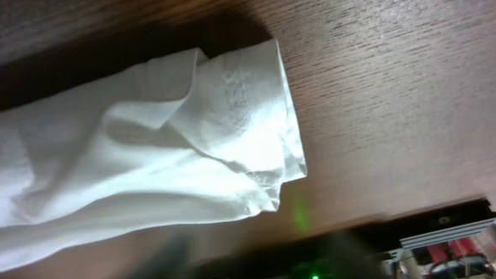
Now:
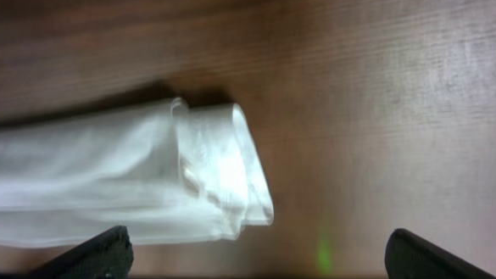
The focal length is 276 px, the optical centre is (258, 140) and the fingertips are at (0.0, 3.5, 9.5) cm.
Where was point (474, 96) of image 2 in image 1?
[420, 5]
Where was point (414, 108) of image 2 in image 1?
[358, 31]
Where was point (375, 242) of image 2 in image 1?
[344, 191]
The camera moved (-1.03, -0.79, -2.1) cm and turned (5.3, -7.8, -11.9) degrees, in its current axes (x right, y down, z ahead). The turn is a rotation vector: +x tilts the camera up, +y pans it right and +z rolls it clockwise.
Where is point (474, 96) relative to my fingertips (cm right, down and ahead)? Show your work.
Same point in image 1: (420, 5)
Lens distortion: small
Corrected for the turn = (420, 5) rotated by (-5.3, 7.8, 11.9) degrees = (492, 65)
Parallax in y = 65 − 96 = -31 px
Pixels from centre = 65 − 140 = -75 px
Depth = (focal length × move down − pixels from centre × move ahead) ÷ parallax = (276 × (-0.79) − (-75) × (-2.1)) ÷ (-31) = (-218.04 − 157.5) ÷ (-31) = -375.54 ÷ (-31) = 12.1 cm
Right of the camera = (x − centre x) × depth ÷ focal length = (474 − 258) × 12.1 ÷ 276 = 9.5 cm
Down from the camera = (y − centre y) × depth ÷ focal length = (96 − 140) × 12.1 ÷ 276 = -1.9 cm
From the fingertips = (right, down, depth) − fingertips = (9.5, -1.9, 12.1) − (0.0, 3.5, 9.5) = (9.5, -5.4, 2.6) cm
Between the fingers? no
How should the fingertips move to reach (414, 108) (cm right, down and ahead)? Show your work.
Same point in image 1: (358, 31)
Lens distortion: small
Corrected for the turn = (358, 31) rotated by (-5.3, 7.8, 11.9) degrees = (418, 81)
Parallax in y = 81 − 108 = -27 px
Pixels from centre = 81 − 140 = -59 px
Depth = (focal length × move down − pixels from centre × move ahead) ÷ parallax = (276 × (-0.79) − (-59) × (-2.1)) ÷ (-27) = (-218.04 − 123.9) ÷ (-27) = -341.94 ÷ (-27) = 12.7 cm
Right of the camera = (x − centre x) × depth ÷ focal length = (414 − 258) × 12.7 ÷ 276 = 7.2 cm
Down from the camera = (y − centre y) × depth ÷ focal length = (108 − 140) × 12.7 ÷ 276 = -1.5 cm
From the fingertips = (right, down, depth) − fingertips = (7.2, -1.5, 12.7) − (0.0, 3.5, 9.5) = (7.2, -5.0, 3.2) cm
Between the fingers? no
